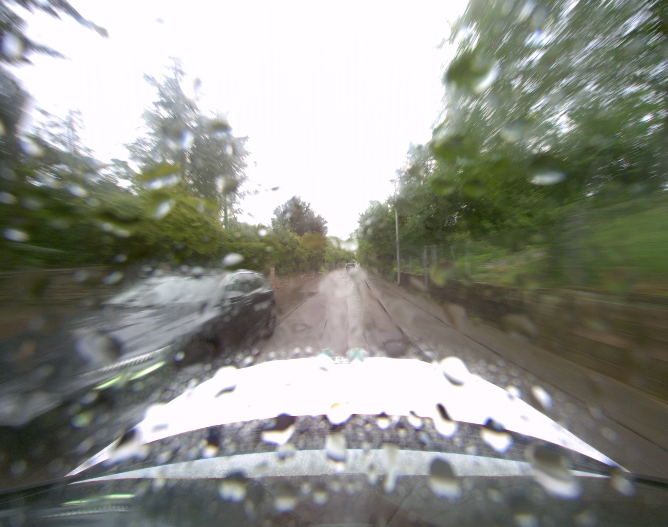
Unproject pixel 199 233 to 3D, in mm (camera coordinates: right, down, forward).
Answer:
(-5310, -1067, 9519)

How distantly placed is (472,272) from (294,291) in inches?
387

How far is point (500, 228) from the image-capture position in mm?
15284

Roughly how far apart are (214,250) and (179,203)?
7.18 feet

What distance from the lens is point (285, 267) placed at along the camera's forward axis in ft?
50.5

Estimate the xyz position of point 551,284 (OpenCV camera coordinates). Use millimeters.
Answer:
(3133, 330, 3671)

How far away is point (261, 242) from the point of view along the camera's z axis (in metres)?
14.2

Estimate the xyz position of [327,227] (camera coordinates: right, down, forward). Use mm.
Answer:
(-1152, -3666, 26938)

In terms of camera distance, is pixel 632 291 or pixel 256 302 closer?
pixel 632 291

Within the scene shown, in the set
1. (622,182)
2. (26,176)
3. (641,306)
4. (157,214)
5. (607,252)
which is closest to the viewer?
(641,306)

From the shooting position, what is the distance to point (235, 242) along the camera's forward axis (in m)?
13.8

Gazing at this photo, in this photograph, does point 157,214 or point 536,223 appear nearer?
point 157,214

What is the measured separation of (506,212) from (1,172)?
19597 millimetres

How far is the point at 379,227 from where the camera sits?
1801 cm

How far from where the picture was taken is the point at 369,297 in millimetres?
11433

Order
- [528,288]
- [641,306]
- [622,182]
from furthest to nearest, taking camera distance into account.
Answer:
[622,182] → [528,288] → [641,306]

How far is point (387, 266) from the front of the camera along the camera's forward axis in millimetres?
19860

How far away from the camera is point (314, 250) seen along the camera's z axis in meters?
23.6

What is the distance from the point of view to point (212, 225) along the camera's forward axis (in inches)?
388

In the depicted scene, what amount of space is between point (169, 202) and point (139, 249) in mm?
2769

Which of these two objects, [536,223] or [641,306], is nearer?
[641,306]

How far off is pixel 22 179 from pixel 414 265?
1431 centimetres

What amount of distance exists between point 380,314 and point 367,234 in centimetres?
1275
